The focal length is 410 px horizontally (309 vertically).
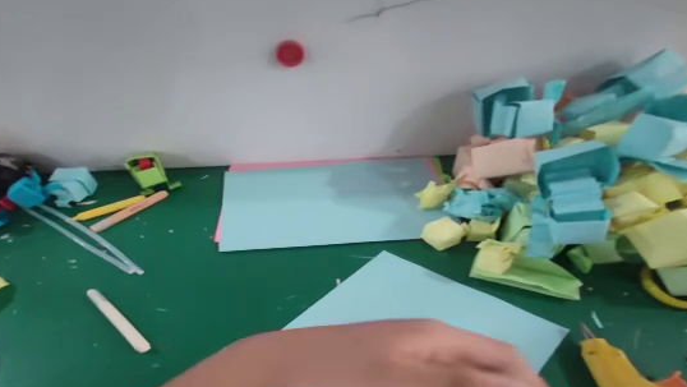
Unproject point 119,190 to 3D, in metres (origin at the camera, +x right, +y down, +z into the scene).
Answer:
(-0.345, -0.007, 0.615)

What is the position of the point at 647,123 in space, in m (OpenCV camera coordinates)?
(0.268, -0.074, 0.433)

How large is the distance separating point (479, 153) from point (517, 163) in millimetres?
46

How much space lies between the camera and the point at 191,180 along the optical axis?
60.5cm

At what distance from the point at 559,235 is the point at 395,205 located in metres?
0.20

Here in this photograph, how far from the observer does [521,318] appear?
0.40 m

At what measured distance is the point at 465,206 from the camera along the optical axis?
510 millimetres

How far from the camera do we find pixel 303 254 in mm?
470

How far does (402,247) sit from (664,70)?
35.0cm

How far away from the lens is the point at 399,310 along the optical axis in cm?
39.9

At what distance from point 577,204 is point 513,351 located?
0.27 meters

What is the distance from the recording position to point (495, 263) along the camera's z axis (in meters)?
0.44

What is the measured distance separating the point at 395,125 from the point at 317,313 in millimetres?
385

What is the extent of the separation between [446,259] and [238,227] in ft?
0.84

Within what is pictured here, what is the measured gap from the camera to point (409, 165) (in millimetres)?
651

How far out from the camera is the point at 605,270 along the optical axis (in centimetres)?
45.6

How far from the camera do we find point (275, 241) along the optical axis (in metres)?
0.48

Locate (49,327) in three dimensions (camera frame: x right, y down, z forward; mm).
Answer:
(-305, 178, 362)
